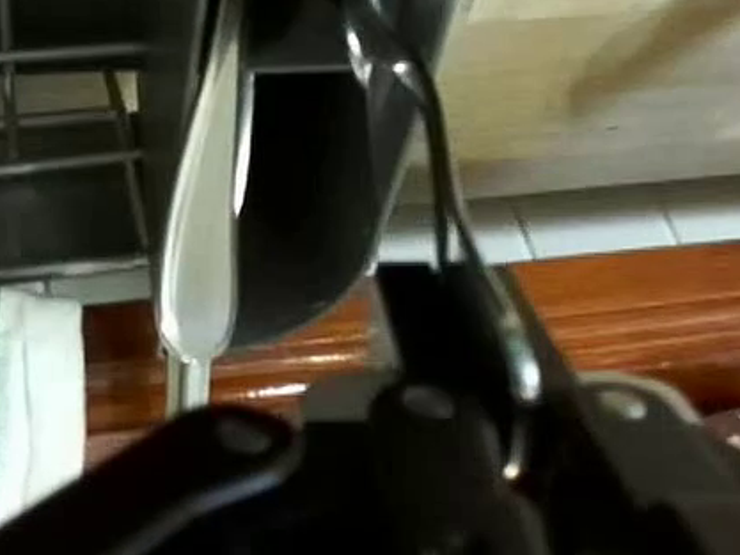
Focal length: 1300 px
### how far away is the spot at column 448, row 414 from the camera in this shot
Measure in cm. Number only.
12.8

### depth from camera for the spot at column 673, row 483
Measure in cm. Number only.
11.9

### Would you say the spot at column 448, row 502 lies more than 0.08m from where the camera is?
yes

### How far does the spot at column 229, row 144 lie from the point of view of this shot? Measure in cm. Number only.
28.1

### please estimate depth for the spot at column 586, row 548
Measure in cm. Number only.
12.3

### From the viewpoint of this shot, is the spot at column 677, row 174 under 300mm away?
no

